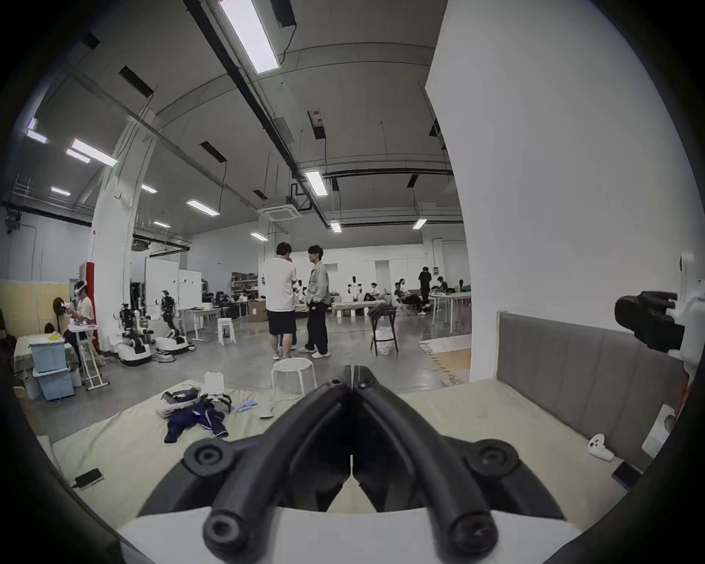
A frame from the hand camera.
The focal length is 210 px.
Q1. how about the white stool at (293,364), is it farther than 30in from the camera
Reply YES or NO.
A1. YES

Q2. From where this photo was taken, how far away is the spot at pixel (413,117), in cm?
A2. 428.6cm

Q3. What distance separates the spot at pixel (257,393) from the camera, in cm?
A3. 100.3cm

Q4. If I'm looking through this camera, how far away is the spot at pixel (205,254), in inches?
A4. 366.8in

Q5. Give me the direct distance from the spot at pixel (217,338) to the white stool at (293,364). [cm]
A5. 399.7cm

